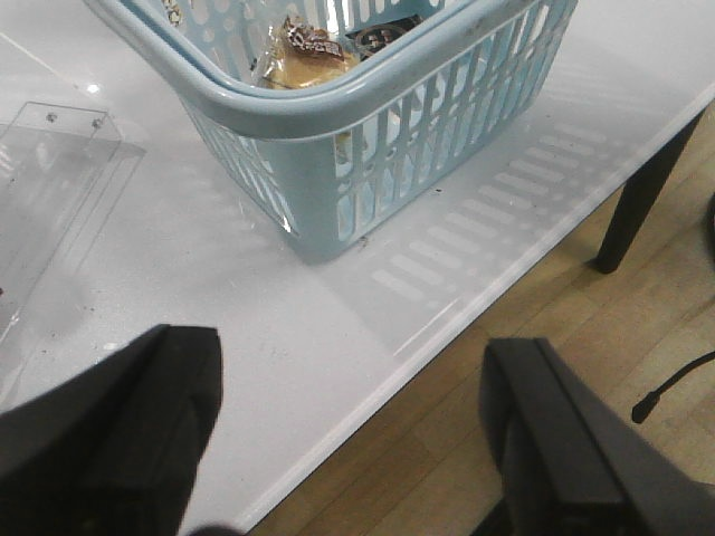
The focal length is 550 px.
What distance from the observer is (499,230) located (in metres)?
0.417

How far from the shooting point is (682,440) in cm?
105.0

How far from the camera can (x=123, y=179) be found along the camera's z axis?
0.463 m

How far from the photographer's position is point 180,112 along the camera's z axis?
502 mm

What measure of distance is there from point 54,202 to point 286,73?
0.725 ft

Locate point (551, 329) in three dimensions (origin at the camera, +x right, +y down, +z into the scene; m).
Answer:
(0.414, 0.186, 1.180)

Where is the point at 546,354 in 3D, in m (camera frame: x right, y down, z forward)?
(0.035, 0.021, 0.103)

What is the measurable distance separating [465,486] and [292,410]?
2.598ft

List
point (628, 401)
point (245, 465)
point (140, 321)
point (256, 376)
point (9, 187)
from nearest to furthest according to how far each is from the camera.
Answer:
point (245, 465) < point (256, 376) < point (140, 321) < point (9, 187) < point (628, 401)

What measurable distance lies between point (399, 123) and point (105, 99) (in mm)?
319

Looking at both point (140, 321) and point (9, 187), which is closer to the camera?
point (140, 321)

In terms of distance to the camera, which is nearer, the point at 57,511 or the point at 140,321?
the point at 57,511

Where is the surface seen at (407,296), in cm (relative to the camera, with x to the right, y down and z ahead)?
(3.5, 3.8, 39.1)

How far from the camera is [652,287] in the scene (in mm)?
1222

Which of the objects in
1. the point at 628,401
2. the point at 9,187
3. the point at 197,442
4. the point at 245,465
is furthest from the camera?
the point at 628,401

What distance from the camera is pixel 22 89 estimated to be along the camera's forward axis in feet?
1.737

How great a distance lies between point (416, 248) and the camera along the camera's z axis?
41.2 cm

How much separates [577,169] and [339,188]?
222mm

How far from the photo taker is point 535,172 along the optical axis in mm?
445

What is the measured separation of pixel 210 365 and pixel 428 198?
1.140 feet

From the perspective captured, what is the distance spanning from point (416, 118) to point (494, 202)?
11.9 centimetres

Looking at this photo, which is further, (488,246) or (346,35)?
(346,35)

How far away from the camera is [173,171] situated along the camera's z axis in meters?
0.465
